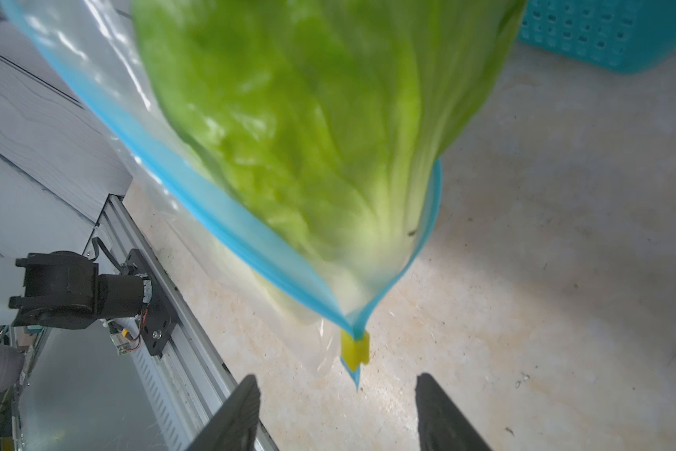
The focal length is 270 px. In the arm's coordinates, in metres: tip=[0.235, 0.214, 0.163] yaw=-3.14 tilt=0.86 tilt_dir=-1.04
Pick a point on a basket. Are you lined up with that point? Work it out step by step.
Basket: pixel (615, 22)
Spot straight below the gripper: (432, 335)
Error right in the picture ≈ 0.123 m
Error up in the picture ≈ 0.166 m
Picture right, in the arm's axes = (cos(yaw), sin(yaw)) = (cos(-3.14), sin(-3.14)) = (-1.000, -0.002)
Picture up, in the arm's axes = (-sin(yaw), cos(yaw)) = (0.002, -1.000)
Move = error right * picture right + error up * picture up = 0.123 * (-1.000, -0.002) + 0.166 * (0.002, -1.000) = (-0.123, -0.166) m
New position = tip + move = (0.235, 0.214) + (-0.123, -0.166) = (0.112, 0.048) m
Distance to move = sqrt((-0.123)^2 + (-0.166)^2) = 0.207 m
Lined up (within 0.02 m)? 0.207 >= 0.02, so no
